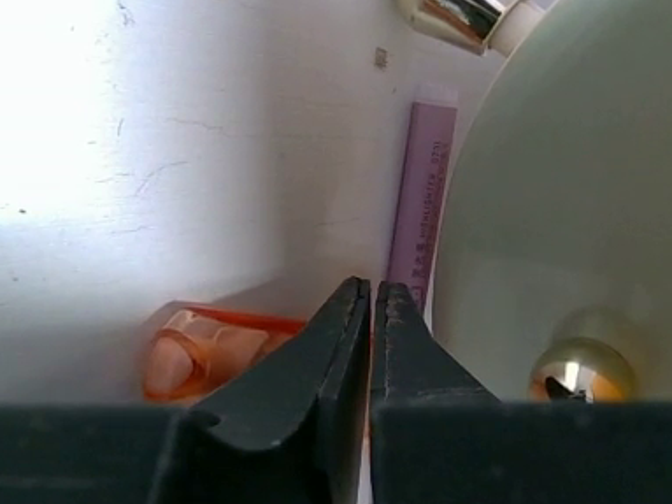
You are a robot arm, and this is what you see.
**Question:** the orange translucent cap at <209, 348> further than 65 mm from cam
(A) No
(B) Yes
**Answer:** (B)

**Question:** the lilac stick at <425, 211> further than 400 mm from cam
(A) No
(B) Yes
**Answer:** (A)

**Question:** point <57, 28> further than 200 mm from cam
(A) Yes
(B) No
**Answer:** (B)

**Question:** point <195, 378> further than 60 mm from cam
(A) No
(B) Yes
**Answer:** (B)

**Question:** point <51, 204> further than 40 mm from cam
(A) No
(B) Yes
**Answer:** (B)

